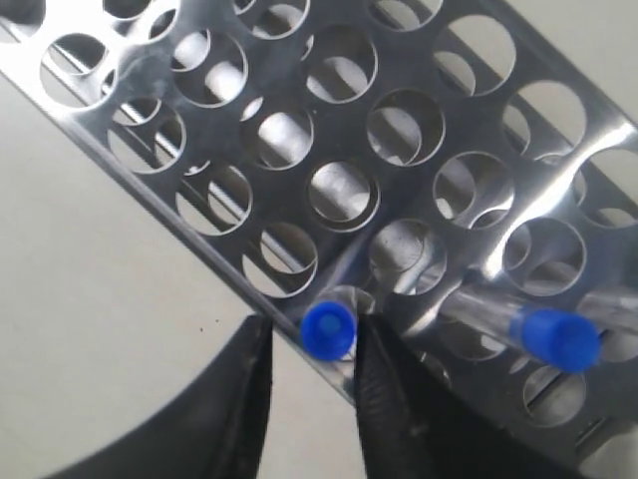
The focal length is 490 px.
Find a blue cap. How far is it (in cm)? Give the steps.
Position in the image: (329, 326)
Edge pixels: (328, 301), (328, 360)
Size in pixels = 360 - 301 = 59 px
Actual size ≈ 1.2 cm
Depth = focal length × actual size / size in pixels = 490 × 1.2 / 59 = 10.0 cm
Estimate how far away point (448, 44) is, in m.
0.14
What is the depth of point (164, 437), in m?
0.07
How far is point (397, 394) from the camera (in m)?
0.08
